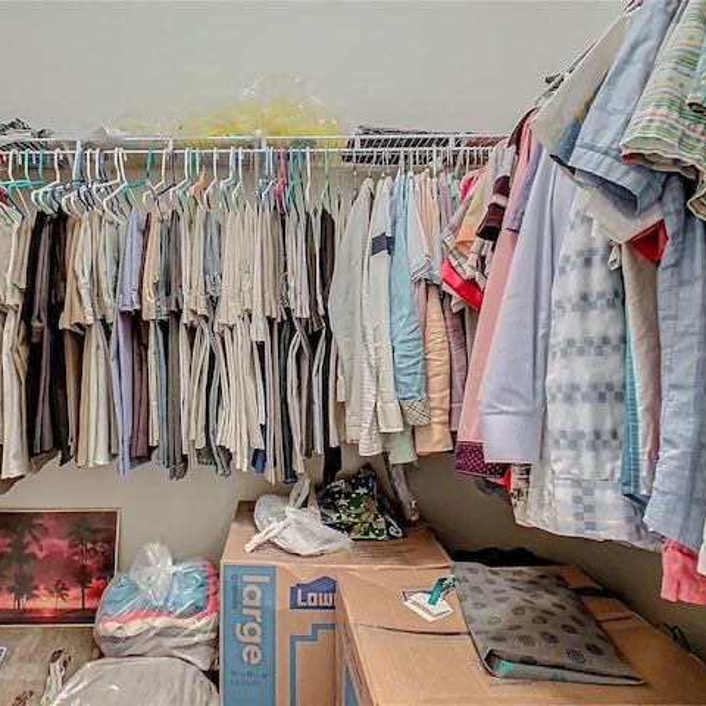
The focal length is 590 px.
Of the pair the pink garment located at (487,328) and the surface at (36,574), the one farther out is the surface at (36,574).
The z-distance from the camera to the gray patterned towel located at (536,628) is 1.48 metres.
The camera is separated from the yellow item on top shelf located at (252,115) by 2.13 metres.
The clear plastic bag located at (161,609) lies at roughly 2.02 metres from the camera.
Along the camera's viewing axis, the surface at (622,171) is 0.96 metres out.
Of the surface at (158,230) and the surface at (3,33), the lower depth value goes to the surface at (158,230).
